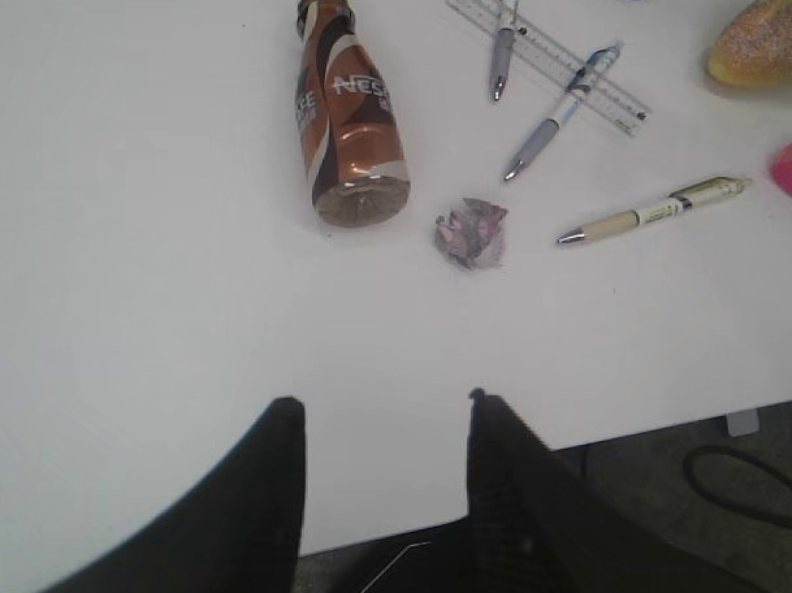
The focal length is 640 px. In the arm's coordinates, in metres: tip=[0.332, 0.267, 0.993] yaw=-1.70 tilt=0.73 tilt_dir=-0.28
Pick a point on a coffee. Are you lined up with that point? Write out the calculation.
Coffee: at (350, 120)
Where the gripper would land if lowered vertically: (320, 483)
Gap right in the image ≈ 0.006 m
Gap up in the image ≈ 0.187 m
Image right, in the arm's axes = (cos(yaw), sin(yaw)) = (cos(-1.70), sin(-1.70)) = (-0.129, -0.992)
Image up, in the arm's axes = (-sin(yaw), cos(yaw)) = (0.992, -0.129)
Move = gap right * image right + gap up * image up = 0.006 * (-0.129, -0.992) + 0.187 * (0.992, -0.129) = (0.185, -0.030) m
Target = tip + move = (0.332, 0.267) + (0.185, -0.030) = (0.517, 0.237) m
Length of the move = sqrt(0.185^2 + (-0.030)^2) = 0.187 m
Lined up (within 0.02 m)? 0.187 >= 0.02, so no
